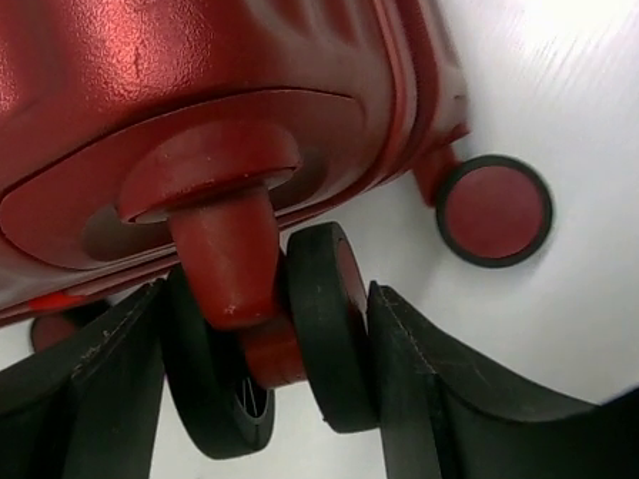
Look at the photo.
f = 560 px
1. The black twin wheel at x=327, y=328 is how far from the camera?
~125 mm
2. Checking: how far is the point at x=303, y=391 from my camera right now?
~389 mm
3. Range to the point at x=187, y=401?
~134 mm
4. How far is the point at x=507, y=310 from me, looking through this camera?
~318 mm
